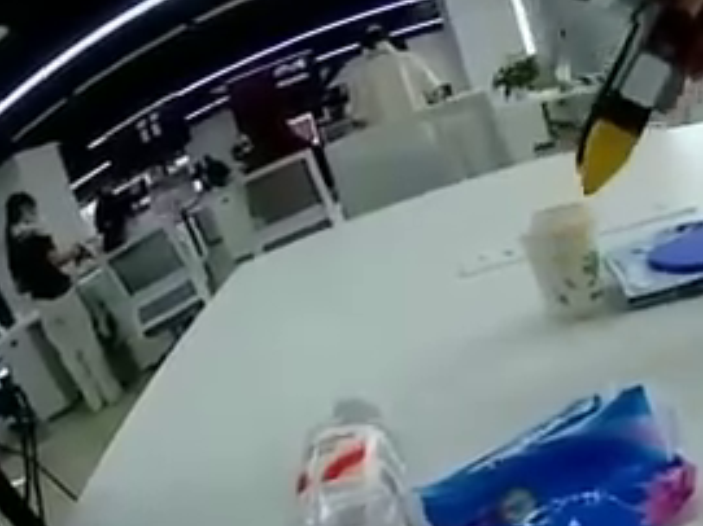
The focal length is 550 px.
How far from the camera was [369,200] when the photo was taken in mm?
1369

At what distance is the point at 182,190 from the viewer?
3706mm

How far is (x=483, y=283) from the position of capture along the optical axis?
1.886 feet

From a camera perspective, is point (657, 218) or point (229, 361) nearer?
point (657, 218)

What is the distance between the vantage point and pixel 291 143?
109.44 inches

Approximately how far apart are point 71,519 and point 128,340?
3.247m

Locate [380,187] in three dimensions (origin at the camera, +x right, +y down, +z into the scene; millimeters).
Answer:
(65, -187, 1368)

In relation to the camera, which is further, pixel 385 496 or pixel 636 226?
pixel 636 226

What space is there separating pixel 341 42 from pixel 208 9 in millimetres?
1585

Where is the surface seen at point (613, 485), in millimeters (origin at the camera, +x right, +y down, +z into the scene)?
(123, 106, 224)

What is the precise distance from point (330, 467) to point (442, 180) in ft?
3.791

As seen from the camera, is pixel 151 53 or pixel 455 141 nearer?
pixel 455 141

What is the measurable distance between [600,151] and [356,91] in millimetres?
2777

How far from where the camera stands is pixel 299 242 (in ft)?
3.997

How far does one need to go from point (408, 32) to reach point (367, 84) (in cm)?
344.7

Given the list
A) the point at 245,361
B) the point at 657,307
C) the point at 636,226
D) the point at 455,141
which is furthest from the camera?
the point at 455,141

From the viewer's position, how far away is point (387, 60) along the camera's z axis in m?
2.818

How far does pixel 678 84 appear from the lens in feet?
0.959

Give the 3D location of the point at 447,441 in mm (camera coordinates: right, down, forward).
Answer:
(61, 116, 341)

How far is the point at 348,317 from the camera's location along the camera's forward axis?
640mm

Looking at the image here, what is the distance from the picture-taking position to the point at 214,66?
5842 millimetres

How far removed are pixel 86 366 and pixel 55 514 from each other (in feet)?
3.721

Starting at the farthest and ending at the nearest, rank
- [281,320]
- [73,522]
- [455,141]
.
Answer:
[455,141] > [281,320] > [73,522]
